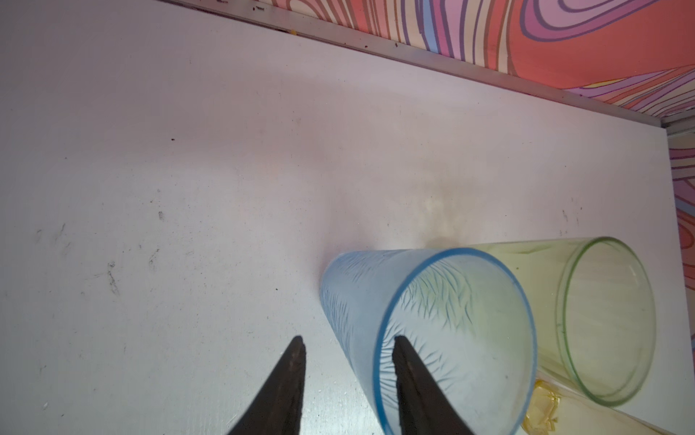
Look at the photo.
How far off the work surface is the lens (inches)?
The camera is at 8.8 inches.
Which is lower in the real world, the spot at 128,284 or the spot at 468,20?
It's the spot at 128,284.
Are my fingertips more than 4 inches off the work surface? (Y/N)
Y
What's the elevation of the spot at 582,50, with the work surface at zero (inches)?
Its height is 1.6 inches.
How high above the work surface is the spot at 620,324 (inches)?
Its height is 5.0 inches.
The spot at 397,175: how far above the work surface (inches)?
It's 0.0 inches up.
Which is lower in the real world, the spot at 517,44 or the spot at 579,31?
The spot at 517,44 is lower.
